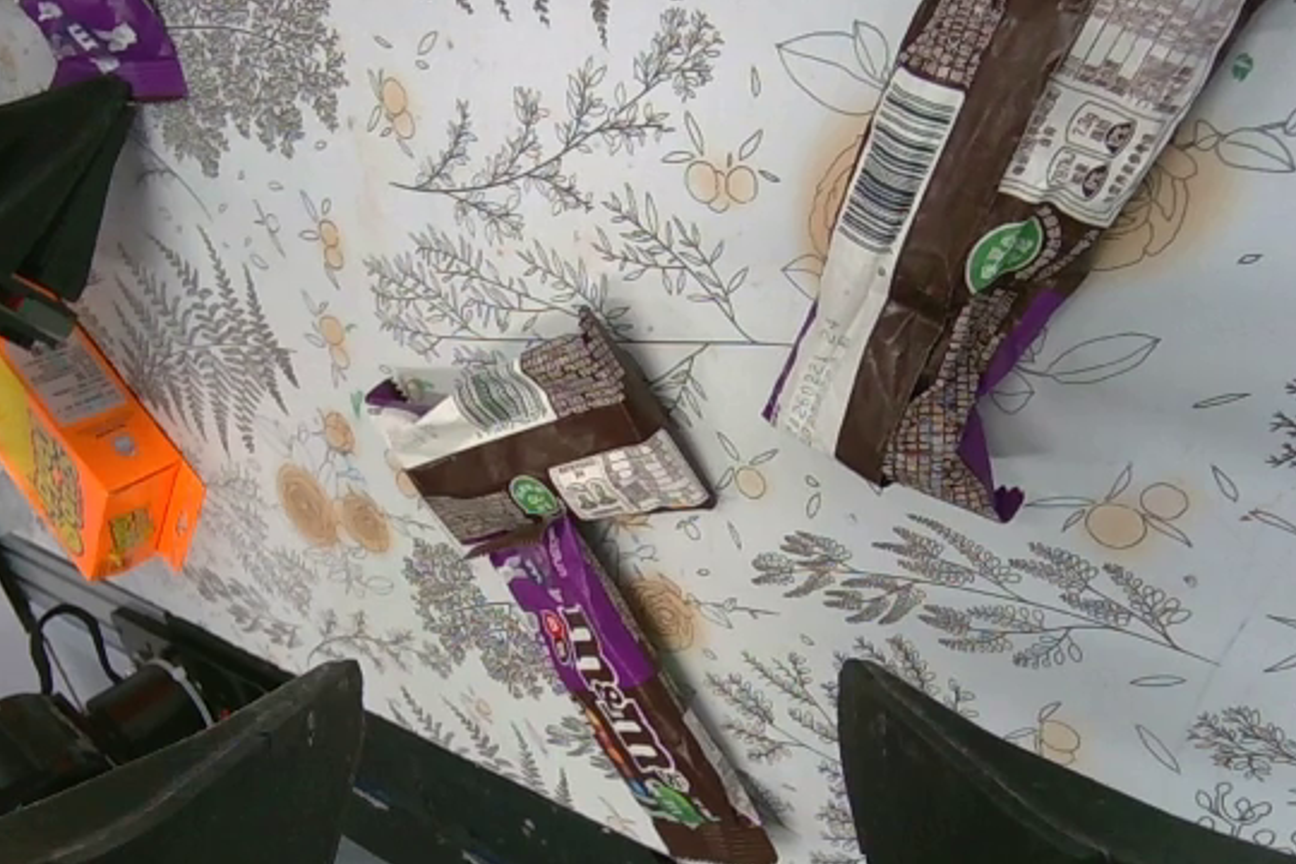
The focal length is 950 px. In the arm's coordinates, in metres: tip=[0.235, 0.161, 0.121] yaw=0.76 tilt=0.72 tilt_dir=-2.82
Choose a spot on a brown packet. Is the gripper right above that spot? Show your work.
Brown packet: pixel (538, 433)
Going straight down, the gripper lands at: (837, 480)
Offset right in the picture ~ -0.096 m
Offset up in the picture ~ -0.021 m, ignoring height (the point only appears above the landing spot because of the viewpoint)
Picture right, in the arm's axes = (cos(yaw), sin(yaw)) = (cos(0.76), sin(0.76)) = (0.725, 0.689)
Picture up, in the arm's axes = (-sin(yaw), cos(yaw)) = (-0.689, 0.725)
Move = offset right * picture right + offset up * picture up = -0.096 * (0.725, 0.689) + (-0.021) * (-0.689, 0.725) = (-0.055, -0.081) m
New position = tip + move = (0.235, 0.161) + (-0.055, -0.081) = (0.180, 0.080) m
Distance to move = sqrt((-0.055)**2 + (-0.081)**2) = 0.098 m
Lined up (within 0.02 m)? 0.098 >= 0.02, so no
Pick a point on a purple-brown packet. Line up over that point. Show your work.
Purple-brown packet: pixel (656, 740)
Going straight down, the gripper lands at: (837, 480)
Offset right in the picture ~ -0.052 m
Offset up in the picture ~ -0.115 m
Picture right, in the arm's axes = (cos(yaw), sin(yaw)) = (cos(0.76), sin(0.76)) = (0.725, 0.689)
Picture up, in the arm's axes = (-sin(yaw), cos(yaw)) = (-0.689, 0.725)
Move = offset right * picture right + offset up * picture up = -0.052 * (0.725, 0.689) + (-0.115) * (-0.689, 0.725) = (0.042, -0.119) m
New position = tip + move = (0.235, 0.161) + (0.042, -0.119) = (0.277, 0.042) m
Distance to move = sqrt(0.042**2 + (-0.119)**2) = 0.126 m
Already lined up (within 0.02 m)? 0.126 >= 0.02, so no
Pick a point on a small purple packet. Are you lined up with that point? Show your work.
Small purple packet: pixel (102, 30)
Going straight down, the gripper lands at: (837, 480)
Offset right in the picture ~ -0.291 m
Offset up in the picture ~ 0.073 m
Picture right, in the arm's axes = (cos(yaw), sin(yaw)) = (cos(0.76), sin(0.76)) = (0.725, 0.689)
Picture up, in the arm's axes = (-sin(yaw), cos(yaw)) = (-0.689, 0.725)
Move = offset right * picture right + offset up * picture up = -0.291 * (0.725, 0.689) + 0.073 * (-0.689, 0.725) = (-0.261, -0.148) m
New position = tip + move = (0.235, 0.161) + (-0.261, -0.148) = (-0.026, 0.013) m
Distance to move = sqrt((-0.261)**2 + (-0.148)**2) = 0.300 m
Lined up (within 0.02 m)? 0.300 >= 0.02, so no
